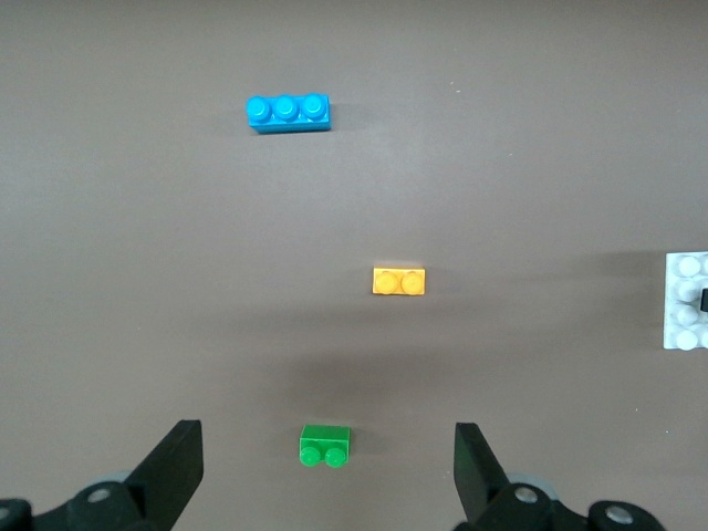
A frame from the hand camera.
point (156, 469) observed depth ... 0.116 m
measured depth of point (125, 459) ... 0.591 m
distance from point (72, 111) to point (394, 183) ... 0.415 m
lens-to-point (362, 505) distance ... 0.596 m
